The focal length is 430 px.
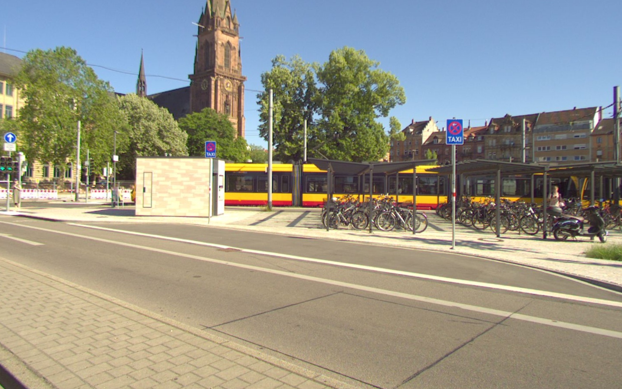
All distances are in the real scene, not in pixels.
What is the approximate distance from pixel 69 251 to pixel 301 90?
60421mm

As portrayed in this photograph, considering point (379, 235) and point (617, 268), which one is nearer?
point (617, 268)

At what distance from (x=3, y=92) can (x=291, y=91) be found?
4928 centimetres

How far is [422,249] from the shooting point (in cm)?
1101

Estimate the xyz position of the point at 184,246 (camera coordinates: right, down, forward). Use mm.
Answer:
(-3433, 1353, 11627)

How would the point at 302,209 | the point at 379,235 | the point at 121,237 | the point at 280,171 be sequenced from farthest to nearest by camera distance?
the point at 280,171, the point at 302,209, the point at 379,235, the point at 121,237

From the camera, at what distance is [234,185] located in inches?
1353

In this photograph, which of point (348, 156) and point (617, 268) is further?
point (348, 156)

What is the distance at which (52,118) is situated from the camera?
5727cm

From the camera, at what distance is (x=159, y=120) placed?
229 ft

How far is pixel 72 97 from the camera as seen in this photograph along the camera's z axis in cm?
5777

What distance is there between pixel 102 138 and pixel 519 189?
58652 mm

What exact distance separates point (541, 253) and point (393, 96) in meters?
50.8

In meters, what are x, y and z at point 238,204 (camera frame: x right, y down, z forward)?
(-5.38, 0.68, 31.92)

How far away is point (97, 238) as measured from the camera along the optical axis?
1279 centimetres

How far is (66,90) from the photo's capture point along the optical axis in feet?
189

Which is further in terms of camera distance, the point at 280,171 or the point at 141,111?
the point at 141,111

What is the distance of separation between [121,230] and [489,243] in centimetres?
1225

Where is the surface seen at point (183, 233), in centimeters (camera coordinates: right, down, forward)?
(-428, 126, 1445)

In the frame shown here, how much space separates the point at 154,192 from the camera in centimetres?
2049

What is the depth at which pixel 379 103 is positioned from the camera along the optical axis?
185ft

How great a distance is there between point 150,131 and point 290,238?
60388mm

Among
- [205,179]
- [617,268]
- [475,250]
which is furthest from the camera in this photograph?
[205,179]
